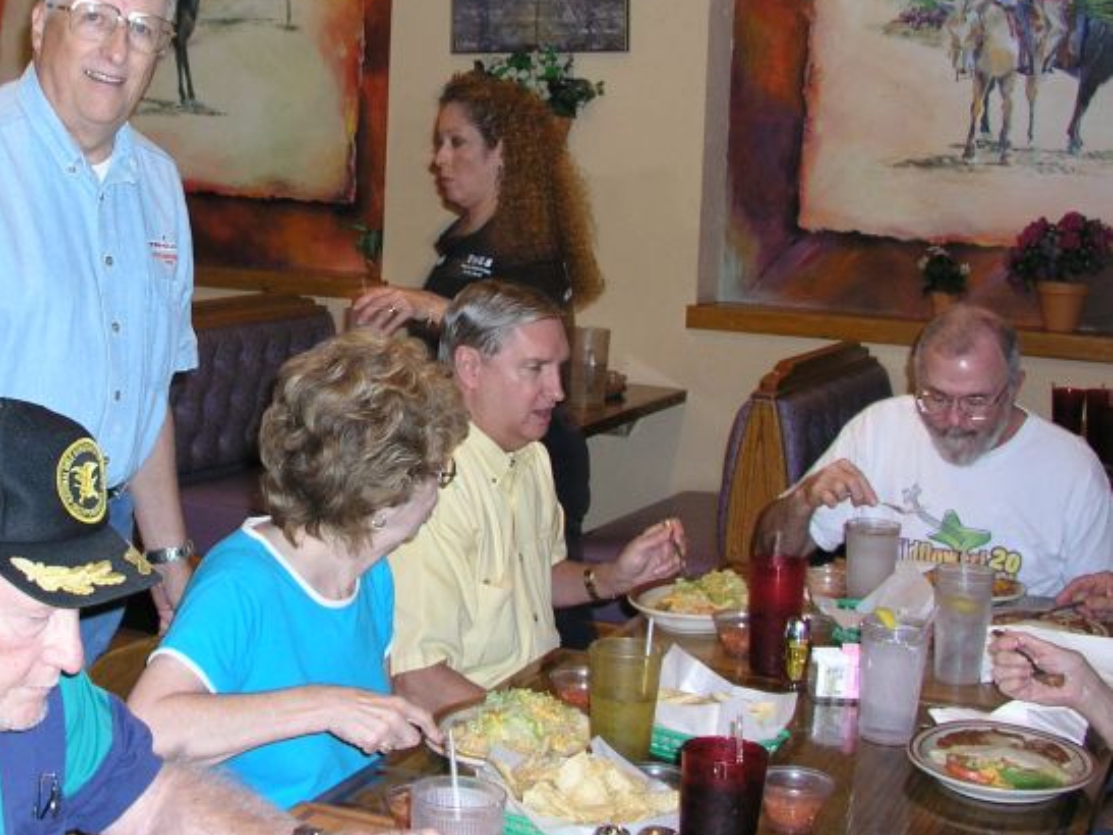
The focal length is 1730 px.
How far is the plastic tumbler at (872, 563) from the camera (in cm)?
329.5
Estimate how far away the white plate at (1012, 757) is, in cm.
240.4
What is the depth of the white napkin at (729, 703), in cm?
253.7
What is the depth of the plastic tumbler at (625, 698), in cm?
239.5
